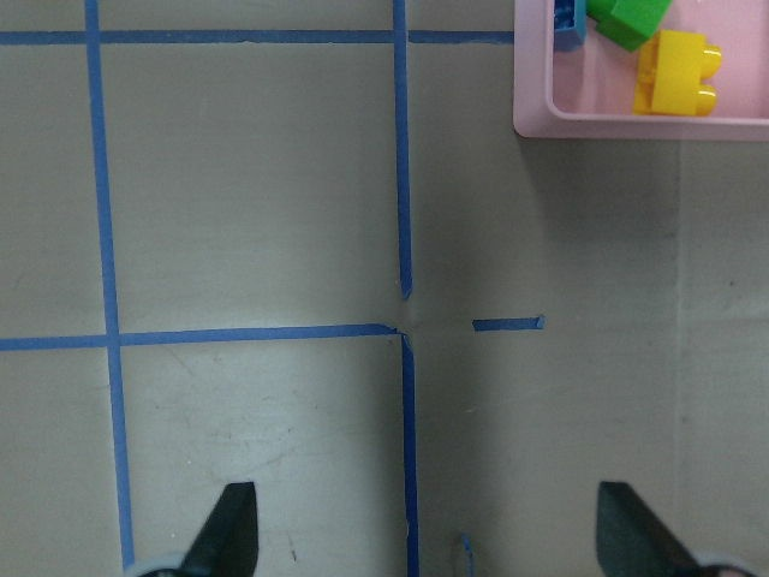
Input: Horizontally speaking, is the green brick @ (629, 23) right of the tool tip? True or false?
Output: true
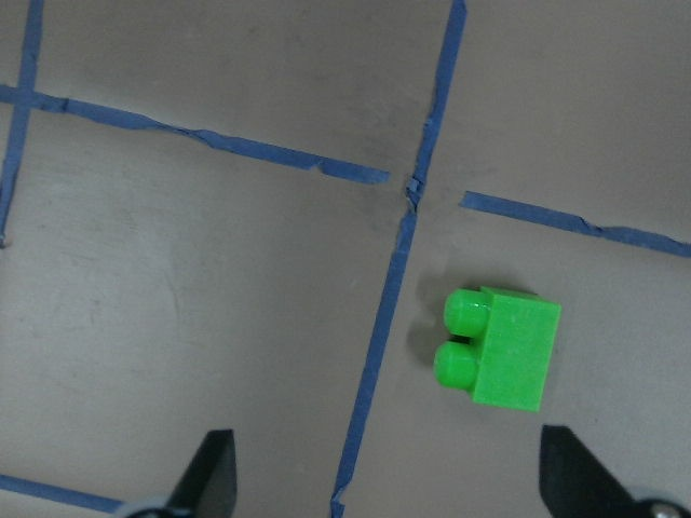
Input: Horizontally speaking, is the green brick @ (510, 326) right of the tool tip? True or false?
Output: true
